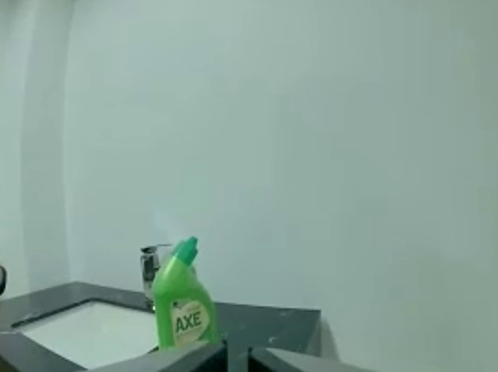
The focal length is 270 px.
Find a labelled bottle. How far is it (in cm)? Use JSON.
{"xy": [181, 296], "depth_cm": 34.6}
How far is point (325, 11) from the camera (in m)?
0.617
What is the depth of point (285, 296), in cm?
69.8
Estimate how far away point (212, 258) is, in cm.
78.0
